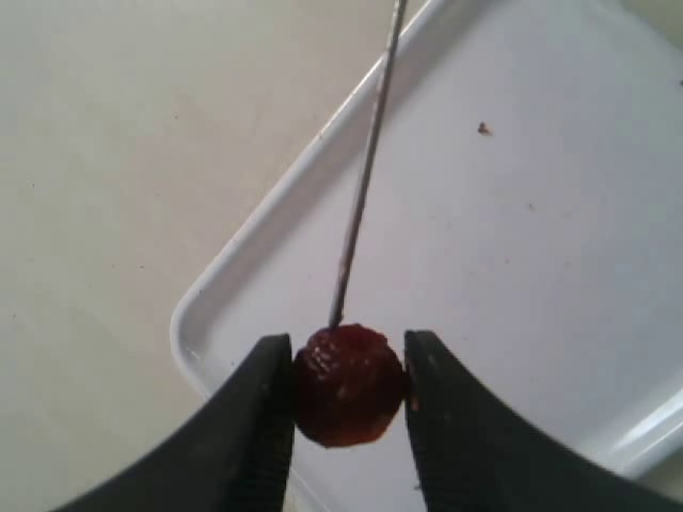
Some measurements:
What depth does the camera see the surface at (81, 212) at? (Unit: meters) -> 0.305 m.
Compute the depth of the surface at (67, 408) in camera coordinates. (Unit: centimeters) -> 32.4 cm.
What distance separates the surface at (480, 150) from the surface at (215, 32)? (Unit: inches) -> 5.7 in.
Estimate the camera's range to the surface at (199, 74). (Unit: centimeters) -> 27.1 cm.
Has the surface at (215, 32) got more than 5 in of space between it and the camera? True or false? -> True.
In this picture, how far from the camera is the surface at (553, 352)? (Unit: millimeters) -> 225 mm.
